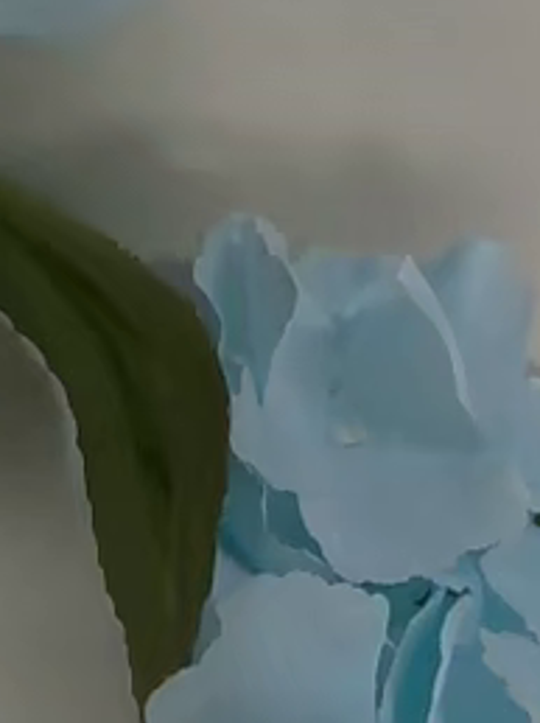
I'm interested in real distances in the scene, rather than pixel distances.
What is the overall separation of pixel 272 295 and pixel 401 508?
3.2 centimetres

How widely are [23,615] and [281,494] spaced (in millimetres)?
73

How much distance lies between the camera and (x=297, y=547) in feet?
0.375

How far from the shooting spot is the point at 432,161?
192 millimetres

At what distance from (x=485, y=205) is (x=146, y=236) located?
0.207ft

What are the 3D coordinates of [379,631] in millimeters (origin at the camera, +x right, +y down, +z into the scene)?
(11, 27, 110)

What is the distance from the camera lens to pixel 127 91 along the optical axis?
16.5 centimetres

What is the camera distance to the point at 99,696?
179mm

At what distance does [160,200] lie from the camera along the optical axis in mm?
171

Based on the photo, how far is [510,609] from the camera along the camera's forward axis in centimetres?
12.3

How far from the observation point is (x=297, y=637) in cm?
9.9

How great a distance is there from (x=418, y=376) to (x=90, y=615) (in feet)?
0.238

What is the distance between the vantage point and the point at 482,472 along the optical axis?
0.128 meters

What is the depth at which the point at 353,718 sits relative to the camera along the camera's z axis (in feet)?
0.345

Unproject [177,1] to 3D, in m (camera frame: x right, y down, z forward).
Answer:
(-0.014, -0.052, 0.167)

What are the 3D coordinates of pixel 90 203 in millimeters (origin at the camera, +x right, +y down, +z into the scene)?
(-27, -23, 165)
